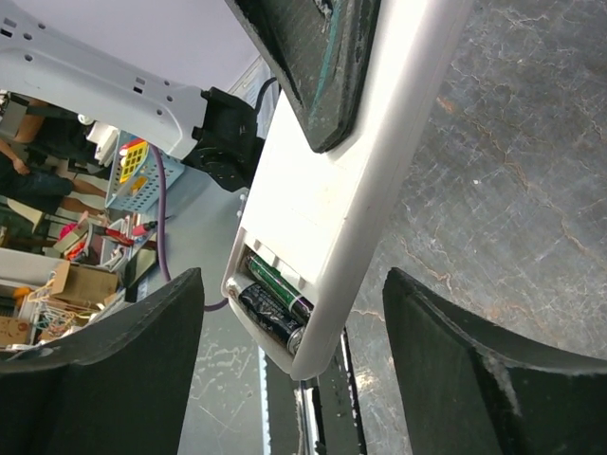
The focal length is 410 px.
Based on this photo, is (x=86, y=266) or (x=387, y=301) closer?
(x=387, y=301)

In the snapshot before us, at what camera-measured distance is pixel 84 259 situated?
326.0cm

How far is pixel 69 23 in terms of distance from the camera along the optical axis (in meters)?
0.628

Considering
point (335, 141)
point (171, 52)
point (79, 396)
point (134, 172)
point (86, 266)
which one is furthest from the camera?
point (86, 266)

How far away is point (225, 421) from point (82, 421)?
0.460 meters

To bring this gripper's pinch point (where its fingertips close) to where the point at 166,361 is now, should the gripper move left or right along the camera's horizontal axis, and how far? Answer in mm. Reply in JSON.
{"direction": "left", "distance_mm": 31}

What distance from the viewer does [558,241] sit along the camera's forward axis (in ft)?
0.900

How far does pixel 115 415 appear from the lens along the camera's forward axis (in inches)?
2.97

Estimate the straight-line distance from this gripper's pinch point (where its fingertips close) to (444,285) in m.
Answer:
0.213

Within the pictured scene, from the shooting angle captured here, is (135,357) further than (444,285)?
No

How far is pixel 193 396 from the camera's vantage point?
54.3 centimetres

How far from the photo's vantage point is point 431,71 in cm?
10.1

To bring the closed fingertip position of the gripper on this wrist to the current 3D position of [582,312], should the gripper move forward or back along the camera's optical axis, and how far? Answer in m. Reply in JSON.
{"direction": "forward", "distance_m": 0.102}

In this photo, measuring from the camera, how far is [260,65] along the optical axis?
0.698m

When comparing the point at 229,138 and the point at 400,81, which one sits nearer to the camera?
the point at 400,81

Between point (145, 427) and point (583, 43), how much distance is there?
0.367 meters

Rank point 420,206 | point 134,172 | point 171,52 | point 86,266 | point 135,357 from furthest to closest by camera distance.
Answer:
point 86,266 > point 134,172 > point 171,52 > point 420,206 > point 135,357

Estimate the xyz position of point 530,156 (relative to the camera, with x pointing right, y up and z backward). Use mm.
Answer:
(169, 53, -305)

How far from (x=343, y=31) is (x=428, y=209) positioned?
274 mm

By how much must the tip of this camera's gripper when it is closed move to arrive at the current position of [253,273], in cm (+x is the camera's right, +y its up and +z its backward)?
(-1.5, 0.0, -0.1)

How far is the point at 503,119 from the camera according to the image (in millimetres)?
332

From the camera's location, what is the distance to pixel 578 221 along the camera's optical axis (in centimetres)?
26.9

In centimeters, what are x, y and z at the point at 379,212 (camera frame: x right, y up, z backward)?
(2.1, 0.4, -11.1)

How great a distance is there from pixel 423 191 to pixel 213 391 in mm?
354

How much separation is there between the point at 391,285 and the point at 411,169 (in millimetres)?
273

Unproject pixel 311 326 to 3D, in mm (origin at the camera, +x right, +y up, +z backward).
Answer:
(2, -29, -120)

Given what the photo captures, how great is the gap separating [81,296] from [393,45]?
3360 millimetres
